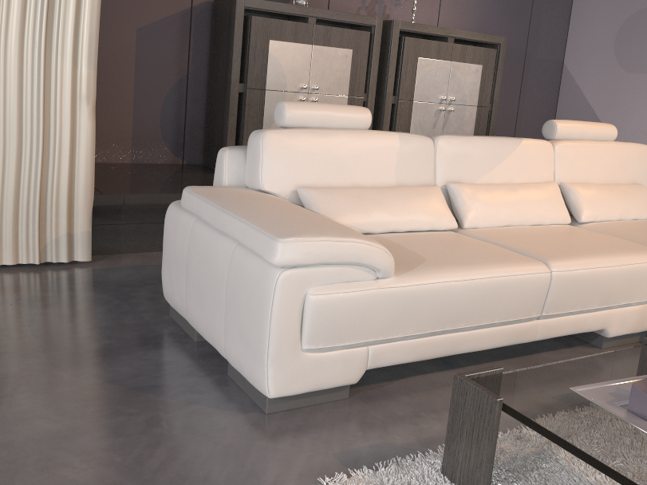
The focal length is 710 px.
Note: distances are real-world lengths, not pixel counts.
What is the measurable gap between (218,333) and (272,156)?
2.27 feet

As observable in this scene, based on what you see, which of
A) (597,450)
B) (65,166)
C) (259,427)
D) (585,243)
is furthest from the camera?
(65,166)

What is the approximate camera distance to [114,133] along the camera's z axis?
14.3ft

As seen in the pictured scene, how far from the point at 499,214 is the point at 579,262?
51cm

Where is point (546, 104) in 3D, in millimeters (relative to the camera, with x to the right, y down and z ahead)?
(1990, -1230, 6223)

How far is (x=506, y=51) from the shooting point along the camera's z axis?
19.1 feet

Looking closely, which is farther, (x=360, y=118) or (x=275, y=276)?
(x=360, y=118)

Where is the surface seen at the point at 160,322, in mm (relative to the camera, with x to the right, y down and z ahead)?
(-610, 299, 2685)

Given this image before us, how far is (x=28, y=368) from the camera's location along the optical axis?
2.21m

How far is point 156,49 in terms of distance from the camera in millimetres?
4367

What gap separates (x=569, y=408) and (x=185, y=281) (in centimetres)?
138

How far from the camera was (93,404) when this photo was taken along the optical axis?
2.03 m

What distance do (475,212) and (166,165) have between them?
7.59 ft

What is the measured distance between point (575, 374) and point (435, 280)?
522 millimetres

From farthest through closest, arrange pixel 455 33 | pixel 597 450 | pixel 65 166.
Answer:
pixel 455 33 → pixel 65 166 → pixel 597 450

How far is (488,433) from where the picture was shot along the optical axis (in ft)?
5.44

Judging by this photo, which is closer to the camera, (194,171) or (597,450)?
(597,450)

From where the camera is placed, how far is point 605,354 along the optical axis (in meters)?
2.00

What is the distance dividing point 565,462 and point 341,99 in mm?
3175

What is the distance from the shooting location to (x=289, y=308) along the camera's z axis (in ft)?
6.46

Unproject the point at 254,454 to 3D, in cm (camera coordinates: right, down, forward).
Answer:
(-18, 54, 185)

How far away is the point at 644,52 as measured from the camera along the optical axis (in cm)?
552

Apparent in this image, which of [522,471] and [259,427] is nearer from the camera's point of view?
[522,471]
